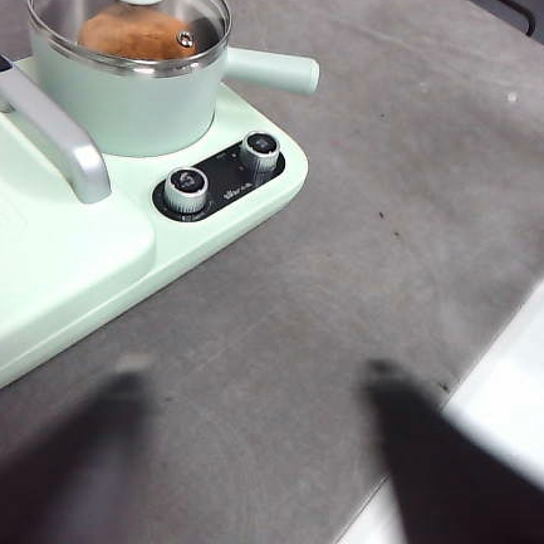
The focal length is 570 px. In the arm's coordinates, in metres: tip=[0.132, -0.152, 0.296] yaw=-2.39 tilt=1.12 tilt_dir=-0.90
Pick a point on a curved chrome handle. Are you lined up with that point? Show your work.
Curved chrome handle: pixel (4, 88)
Spot straight below the gripper: below the image
Gap right in the image ≈ -0.154 m
Gap up in the image ≈ 0.282 m
Image right, in the arm's axes = (cos(yaw), sin(yaw)) = (cos(-2.39), sin(-2.39)) = (-0.731, -0.683)
Image up, in the arm's axes = (-sin(yaw), cos(yaw)) = (0.683, -0.731)
Move = gap right · image right + gap up · image up = -0.154 · (-0.731, -0.683) + 0.282 · (0.683, -0.731) = (0.305, -0.101) m
New position = tip + move = (0.132, -0.152) + (0.305, -0.101) = (0.437, -0.253) m
Distance to move = √(0.305² + (-0.101)²) = 0.321 m
Lined up (within 0.02 m)? 0.321 ≥ 0.02, so no
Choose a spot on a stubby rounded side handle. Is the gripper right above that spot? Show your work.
Stubby rounded side handle: pixel (283, 72)
Spot straight below the gripper: below the image
Gap right in the image ≈ 0.045 m
Gap up in the image ≈ 0.379 m
Image right, in the arm's axes = (cos(yaw), sin(yaw)) = (cos(-2.39), sin(-2.39)) = (-0.731, -0.683)
Image up, in the arm's axes = (-sin(yaw), cos(yaw)) = (0.683, -0.731)
Move = gap right · image right + gap up · image up = 0.045 · (-0.731, -0.683) + 0.379 · (0.683, -0.731) = (0.226, -0.308) m
New position = tip + move = (0.132, -0.152) + (0.226, -0.308) = (0.358, -0.460) m
Distance to move = √(0.226² + (-0.308)²) = 0.382 m
Lined up (within 0.02 m)? 0.382 ≥ 0.02, so no
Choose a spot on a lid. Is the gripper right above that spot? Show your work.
Lid: pixel (121, 9)
Spot straight below the gripper: below the image
Gap right in the image ≈ -0.090 m
Gap up in the image ≈ 0.367 m
Image right, in the arm's axes = (cos(yaw), sin(yaw)) = (cos(-2.39), sin(-2.39)) = (-0.731, -0.683)
Image up, in the arm's axes = (-sin(yaw), cos(yaw)) = (0.683, -0.731)
Move = gap right · image right + gap up · image up = -0.090 · (-0.731, -0.683) + 0.367 · (0.683, -0.731) = (0.316, -0.207) m
New position = tip + move = (0.132, -0.152) + (0.316, -0.207) = (0.448, -0.359) m
Distance to move = √(0.316² + (-0.207)²) = 0.378 m
Lined up (within 0.02 m)? 0.378 ≥ 0.02, so no
